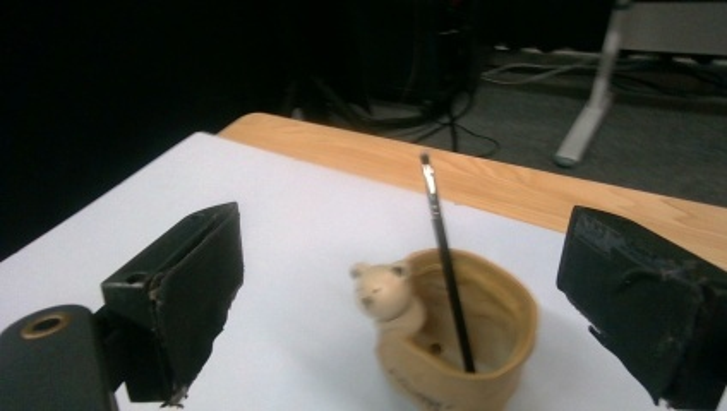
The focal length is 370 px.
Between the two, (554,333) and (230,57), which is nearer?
(554,333)

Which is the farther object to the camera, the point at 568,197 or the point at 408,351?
the point at 568,197

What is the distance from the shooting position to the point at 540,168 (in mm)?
1309

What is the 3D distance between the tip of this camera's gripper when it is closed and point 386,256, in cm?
20.2

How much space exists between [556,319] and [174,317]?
9.82 inches

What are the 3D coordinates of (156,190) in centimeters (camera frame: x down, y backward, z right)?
(-1.7, -44.3, -24.6)

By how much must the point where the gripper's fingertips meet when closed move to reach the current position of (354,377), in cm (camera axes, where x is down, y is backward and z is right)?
(10.6, -13.0, -1.5)

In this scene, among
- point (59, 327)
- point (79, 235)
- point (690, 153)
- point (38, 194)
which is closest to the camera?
point (59, 327)

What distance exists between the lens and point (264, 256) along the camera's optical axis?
0.34 m

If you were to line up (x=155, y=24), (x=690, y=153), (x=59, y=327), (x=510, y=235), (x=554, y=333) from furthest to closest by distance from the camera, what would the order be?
(x=690, y=153) → (x=155, y=24) → (x=510, y=235) → (x=554, y=333) → (x=59, y=327)

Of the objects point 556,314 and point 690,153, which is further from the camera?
point 690,153

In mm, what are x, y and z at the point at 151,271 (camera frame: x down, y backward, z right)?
(11, -62, -36)

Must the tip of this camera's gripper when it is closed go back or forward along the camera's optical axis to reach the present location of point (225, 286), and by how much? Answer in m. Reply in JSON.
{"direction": "back", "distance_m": 0.031}

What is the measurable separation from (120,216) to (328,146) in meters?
0.26

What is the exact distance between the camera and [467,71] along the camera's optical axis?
1632mm

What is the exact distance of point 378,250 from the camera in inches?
12.47

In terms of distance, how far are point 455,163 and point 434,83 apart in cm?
116.6

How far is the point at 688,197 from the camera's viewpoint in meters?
1.09

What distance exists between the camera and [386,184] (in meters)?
0.41

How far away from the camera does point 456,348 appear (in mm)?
225

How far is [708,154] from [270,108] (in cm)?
151.3

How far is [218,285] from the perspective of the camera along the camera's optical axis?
79 millimetres

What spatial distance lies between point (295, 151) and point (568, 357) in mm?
381

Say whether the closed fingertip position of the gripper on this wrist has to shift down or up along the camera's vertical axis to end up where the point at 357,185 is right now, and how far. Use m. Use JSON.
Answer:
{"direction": "up", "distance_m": 0.026}

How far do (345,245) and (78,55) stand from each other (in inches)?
35.77

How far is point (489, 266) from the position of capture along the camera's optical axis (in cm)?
19.8

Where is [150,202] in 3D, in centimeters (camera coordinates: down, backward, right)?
(-0.2, -42.8, -24.6)
